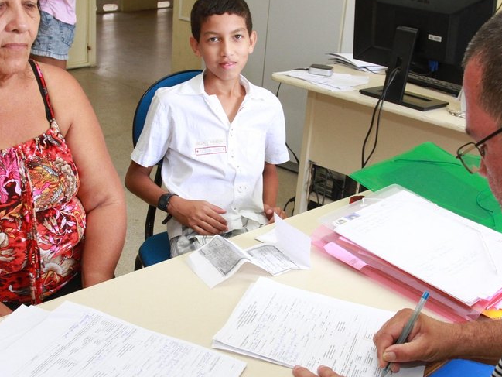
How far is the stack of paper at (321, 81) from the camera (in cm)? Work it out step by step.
Edges: (274, 74), (368, 82)
True size ≈ 41.0 cm
Apparent size = sqrt((368 - 274)^2 + (82 - 74)^2) = 94 px
Focal length ≈ 620 px
Depth = focal length * true size / apparent size = 620 * 41.0 / 94 = 270.4 cm
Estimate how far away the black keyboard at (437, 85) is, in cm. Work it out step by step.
Edges: (407, 77), (460, 90)
True size ≈ 23.2 cm
Apparent size = sqrt((460 - 407)^2 + (90 - 77)^2) = 55 px
Depth = focal length * true size / apparent size = 620 * 23.2 / 55 = 261.5 cm
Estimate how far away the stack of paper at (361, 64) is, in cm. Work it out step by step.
Edges: (328, 53), (384, 72)
True size ≈ 28.1 cm
Apparent size = sqrt((384 - 328)^2 + (72 - 53)^2) = 59 px
Depth = focal length * true size / apparent size = 620 * 28.1 / 59 = 295.3 cm
